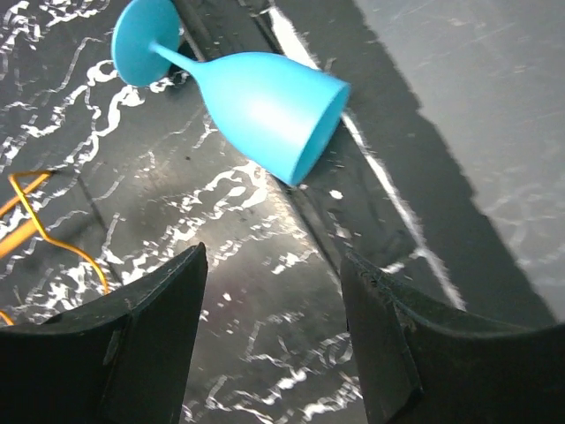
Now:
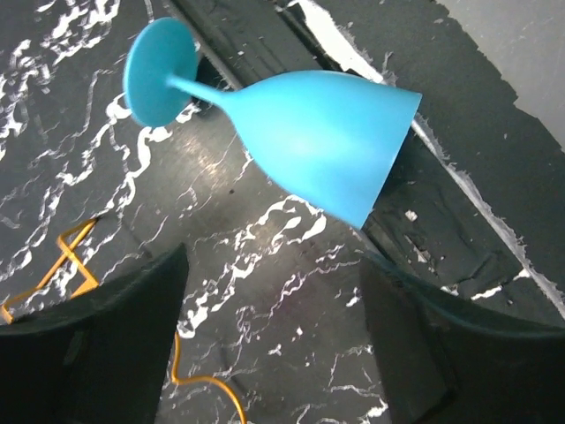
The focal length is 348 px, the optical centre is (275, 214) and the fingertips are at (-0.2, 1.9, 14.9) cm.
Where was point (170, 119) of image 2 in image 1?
[146, 83]
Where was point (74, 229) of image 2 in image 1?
[29, 172]
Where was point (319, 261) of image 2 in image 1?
[255, 228]
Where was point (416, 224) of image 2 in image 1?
[340, 203]
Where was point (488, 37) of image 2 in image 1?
[404, 59]
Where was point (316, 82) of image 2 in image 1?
[270, 59]
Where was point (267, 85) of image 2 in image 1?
[232, 59]
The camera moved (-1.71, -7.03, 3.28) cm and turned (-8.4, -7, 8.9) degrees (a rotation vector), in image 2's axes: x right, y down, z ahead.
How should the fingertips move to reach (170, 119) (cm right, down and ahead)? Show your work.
Same point in image 1: (146, 83)
Lens distortion: small
With the camera's turn undone = (146, 83) rotated by (8.4, 7, -8.9) degrees = (163, 48)
Parallax in y = 48 - 119 = -71 px
Pixels from centre = 48 - 214 = -166 px
Depth = (focal length * move down - pixels from centre * move ahead) / parallax = (348 * (-7.03) - (-166) * 3.28) / (-71) = (-2446.44 - (-544.48)) / (-71) = -1901.96 / (-71) = 26.8 cm
Right of the camera = (x - centre x) * depth / focal length = (170 - 275) * 26.8 / 348 = -8.1 cm
Down from the camera = (y - centre y) * depth / focal length = (119 - 214) * 26.8 / 348 = -7.3 cm
Offset = (right, down, depth) - fingertips = (-8.1, -7.3, 26.8) - (-0.2, 1.9, 14.9) = (-7.9, -9.2, 11.9) cm
Between the fingers? no
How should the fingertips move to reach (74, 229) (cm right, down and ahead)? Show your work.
Same point in image 1: (29, 172)
Lens distortion: small
With the camera's turn undone = (29, 172) rotated by (8.4, 7, -8.9) degrees = (77, 158)
Parallax in y = 158 - 229 = -71 px
Pixels from centre = 158 - 214 = -56 px
Depth = (focal length * move down - pixels from centre * move ahead) / parallax = (348 * (-7.03) - (-56) * 3.28) / (-71) = (-2446.44 - (-183.68)) / (-71) = -2262.76 / (-71) = 31.9 cm
Right of the camera ≈ -18.7 cm
Down from the camera ≈ 1.4 cm
Offset = (right, down, depth) - fingertips = (-18.7, 1.4, 31.9) - (-0.2, 1.9, 14.9) = (-18.5, -0.5, 17.0) cm
Between the fingers? no
